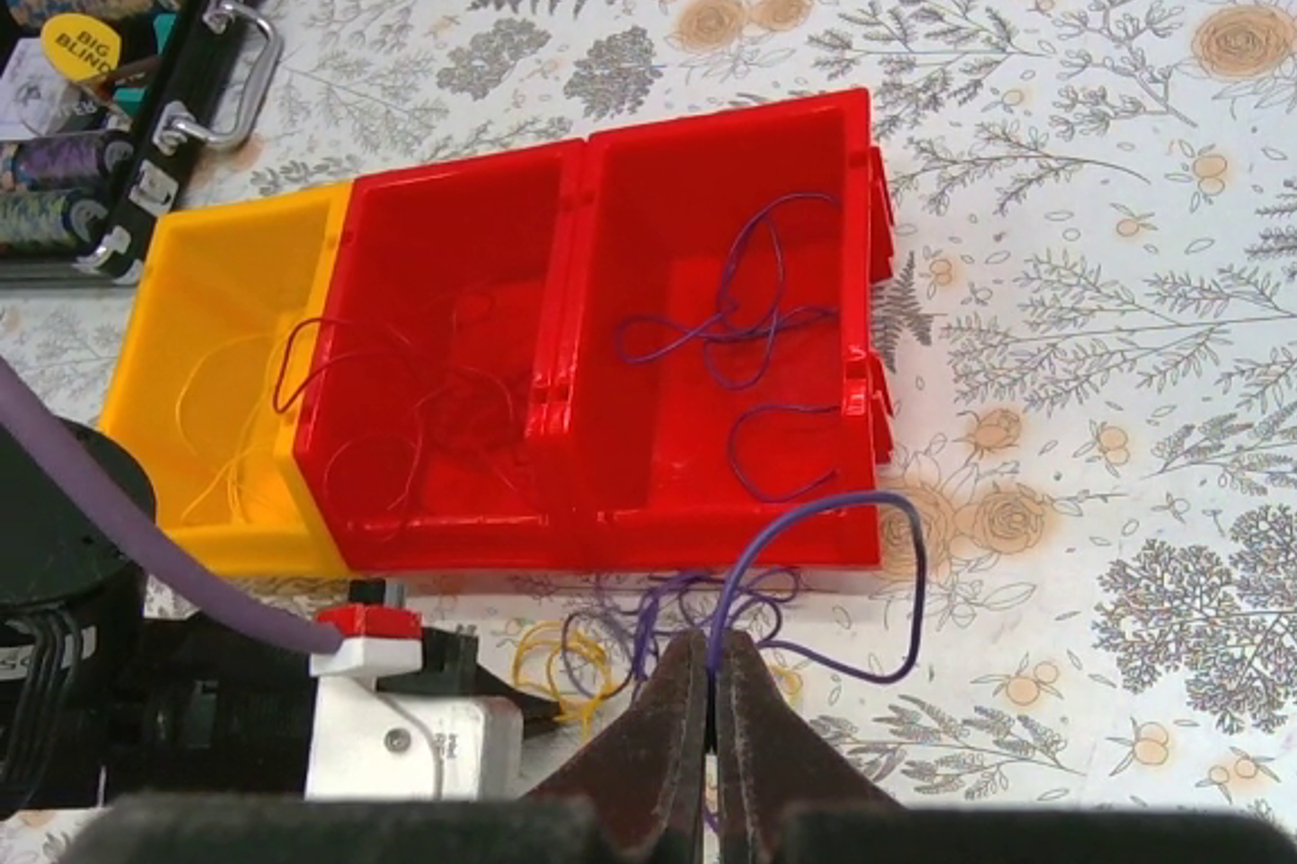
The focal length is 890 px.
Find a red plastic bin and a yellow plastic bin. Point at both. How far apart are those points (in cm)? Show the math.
Red plastic bin: pixel (447, 283), depth ≈ 45.7 cm
Yellow plastic bin: pixel (237, 271), depth ≈ 46.6 cm
Gap in the image plane ≈ 11.5 cm
Depth gap = 46.6 - 45.7 = 0.9 cm
Total distance = sqrt(gap in the image plane^2 + depth gap^2) = sqrt(11.5^2 + 0.9^2) = 11.5 cm
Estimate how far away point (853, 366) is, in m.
0.305
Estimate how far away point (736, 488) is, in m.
0.386
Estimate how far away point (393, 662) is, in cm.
20.7
